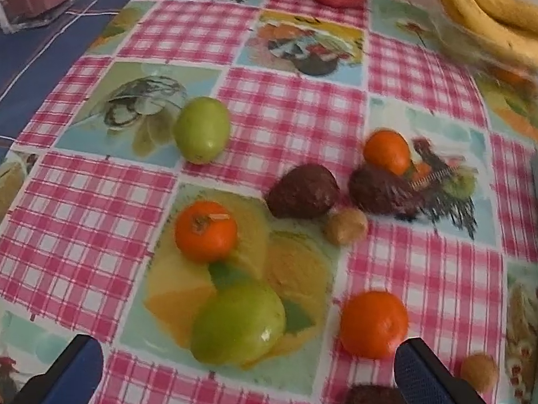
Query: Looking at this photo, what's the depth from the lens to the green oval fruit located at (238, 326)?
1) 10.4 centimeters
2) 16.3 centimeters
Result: 2)
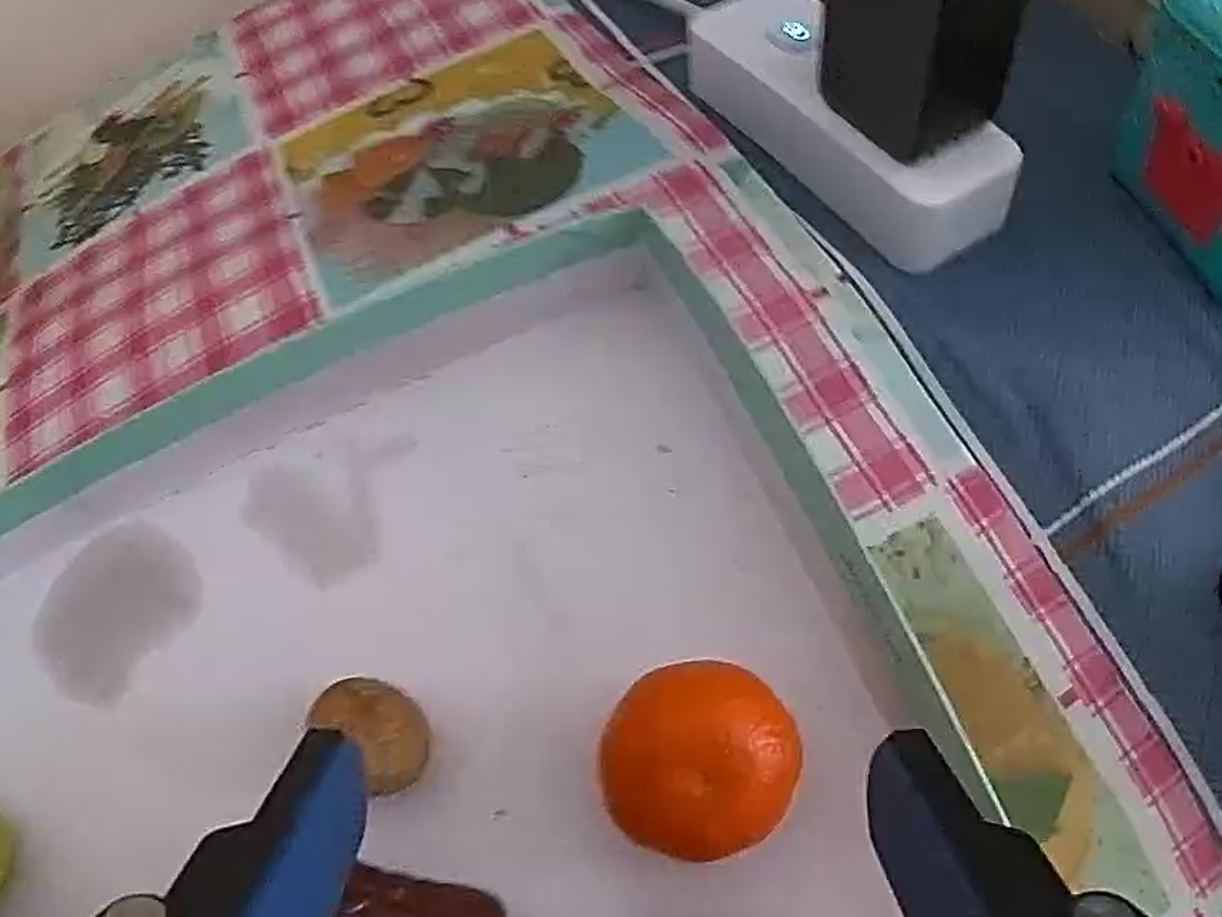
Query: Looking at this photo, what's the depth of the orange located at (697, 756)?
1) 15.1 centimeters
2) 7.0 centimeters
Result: 1)
